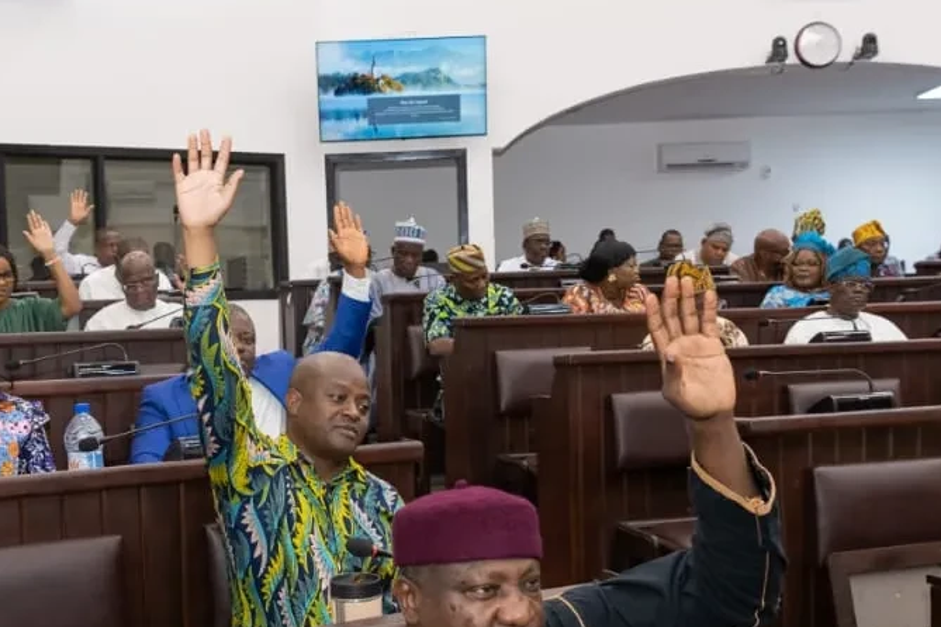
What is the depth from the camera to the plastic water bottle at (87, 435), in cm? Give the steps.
Edges: (84, 401), (84, 470)
Actual size parallel to the image plane ≈ 20.0 cm
Size in the image = 470 - 401 = 69 px
Focal length ≈ 1230 px
Depth = focal length · actual size / size in the image = 1230 · 20.0 / 69 = 356.5 cm
